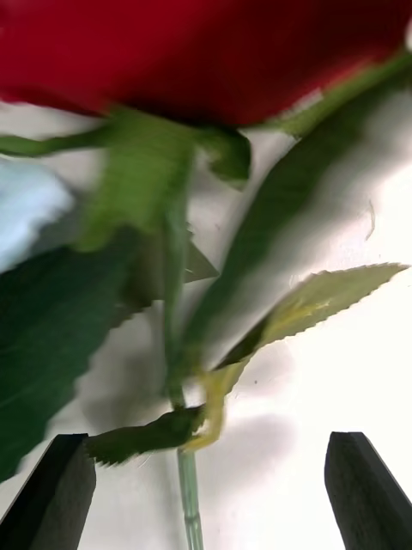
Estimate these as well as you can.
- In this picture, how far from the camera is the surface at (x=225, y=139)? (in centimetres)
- ~9.0 centimeters
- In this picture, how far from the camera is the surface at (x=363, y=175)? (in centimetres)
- ~9.6 centimeters
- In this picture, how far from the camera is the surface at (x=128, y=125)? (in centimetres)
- ~8.7 centimeters
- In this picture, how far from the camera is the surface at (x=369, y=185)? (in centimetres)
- ~9.7 centimeters
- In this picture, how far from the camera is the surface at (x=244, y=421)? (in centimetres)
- ~12.0 centimeters
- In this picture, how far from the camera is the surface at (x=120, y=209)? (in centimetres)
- ~9.3 centimeters
